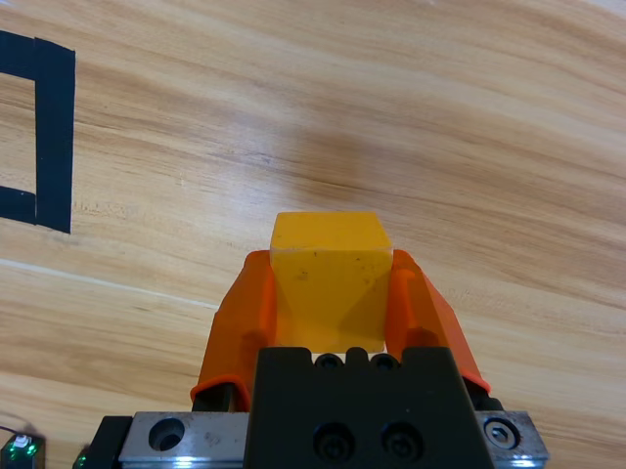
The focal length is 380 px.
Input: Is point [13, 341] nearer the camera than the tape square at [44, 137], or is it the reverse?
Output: tape square at [44, 137]
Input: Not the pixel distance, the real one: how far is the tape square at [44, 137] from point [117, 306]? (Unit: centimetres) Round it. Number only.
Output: 11
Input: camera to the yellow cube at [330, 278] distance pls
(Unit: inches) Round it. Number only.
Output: 5
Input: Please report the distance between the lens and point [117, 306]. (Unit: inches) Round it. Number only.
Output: 10
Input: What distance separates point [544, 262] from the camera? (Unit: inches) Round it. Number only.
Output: 9
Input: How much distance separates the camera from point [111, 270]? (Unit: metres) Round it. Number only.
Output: 0.24
